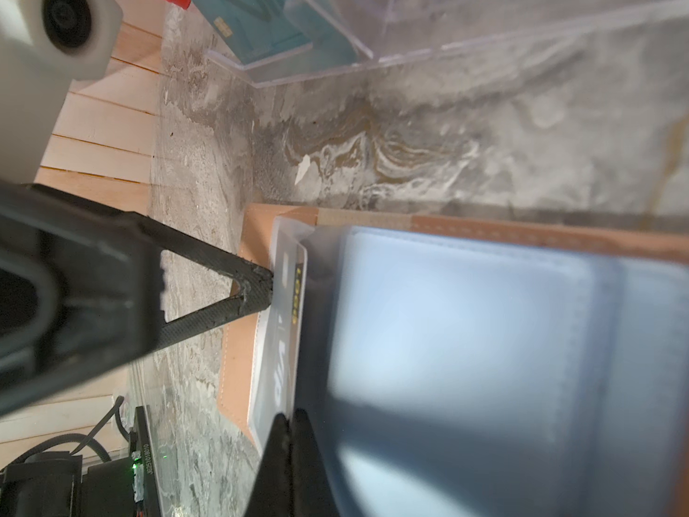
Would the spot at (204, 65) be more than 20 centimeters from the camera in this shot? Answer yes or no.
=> Yes
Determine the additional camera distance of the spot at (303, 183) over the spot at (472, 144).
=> ~5 centimeters
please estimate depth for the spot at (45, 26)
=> ~8 centimeters
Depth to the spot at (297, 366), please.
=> ~11 centimeters
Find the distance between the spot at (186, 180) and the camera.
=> ~28 centimeters
